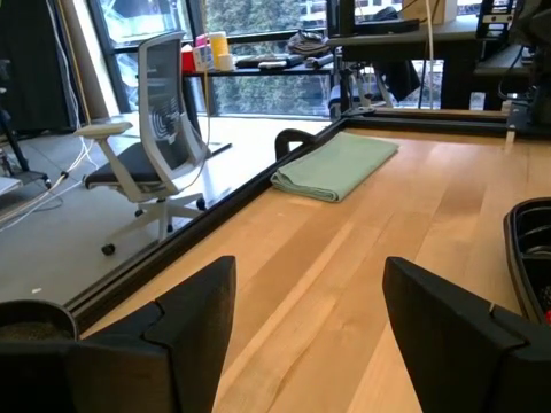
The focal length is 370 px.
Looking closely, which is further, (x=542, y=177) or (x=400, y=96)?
(x=400, y=96)

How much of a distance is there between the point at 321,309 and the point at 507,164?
15.99 inches

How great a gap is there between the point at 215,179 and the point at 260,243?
7.579 ft

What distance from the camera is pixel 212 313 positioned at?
81 millimetres

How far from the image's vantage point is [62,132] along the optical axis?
12.785 ft

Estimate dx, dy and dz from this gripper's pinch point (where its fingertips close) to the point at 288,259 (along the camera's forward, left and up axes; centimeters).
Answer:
(27.9, -0.3, -3.6)

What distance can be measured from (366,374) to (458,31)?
950 millimetres

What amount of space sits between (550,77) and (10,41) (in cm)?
408.0

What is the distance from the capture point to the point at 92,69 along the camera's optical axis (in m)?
3.909

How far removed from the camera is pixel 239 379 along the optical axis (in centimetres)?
26.2

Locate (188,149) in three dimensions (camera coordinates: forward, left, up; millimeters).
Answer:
(1900, 441, 289)

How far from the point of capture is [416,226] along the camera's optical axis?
424 millimetres

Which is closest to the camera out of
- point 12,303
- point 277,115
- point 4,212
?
point 12,303

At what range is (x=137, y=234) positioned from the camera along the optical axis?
209.8 centimetres

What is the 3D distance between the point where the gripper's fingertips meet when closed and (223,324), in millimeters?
32

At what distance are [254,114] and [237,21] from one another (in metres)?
0.857

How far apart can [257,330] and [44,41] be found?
13.035 feet

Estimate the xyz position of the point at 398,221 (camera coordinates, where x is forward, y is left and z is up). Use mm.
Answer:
(438, -146, -18)

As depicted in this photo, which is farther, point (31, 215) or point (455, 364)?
point (31, 215)

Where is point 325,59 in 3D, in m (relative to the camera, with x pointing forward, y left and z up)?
(2.067, -0.278, 0.820)

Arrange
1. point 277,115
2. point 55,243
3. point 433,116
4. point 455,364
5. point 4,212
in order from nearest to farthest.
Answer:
point 455,364 → point 433,116 → point 55,243 → point 4,212 → point 277,115

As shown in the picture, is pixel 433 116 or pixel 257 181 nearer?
pixel 257 181

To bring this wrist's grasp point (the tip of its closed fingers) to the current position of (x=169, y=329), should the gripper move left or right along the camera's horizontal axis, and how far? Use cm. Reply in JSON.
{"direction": "left", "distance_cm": 2.9}

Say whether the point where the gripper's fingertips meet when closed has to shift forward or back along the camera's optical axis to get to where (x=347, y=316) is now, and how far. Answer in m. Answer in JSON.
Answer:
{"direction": "forward", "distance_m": 0.200}

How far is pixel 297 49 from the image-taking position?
2.228 m

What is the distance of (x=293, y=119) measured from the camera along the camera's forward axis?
3.558 metres

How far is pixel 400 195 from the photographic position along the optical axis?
49.2cm
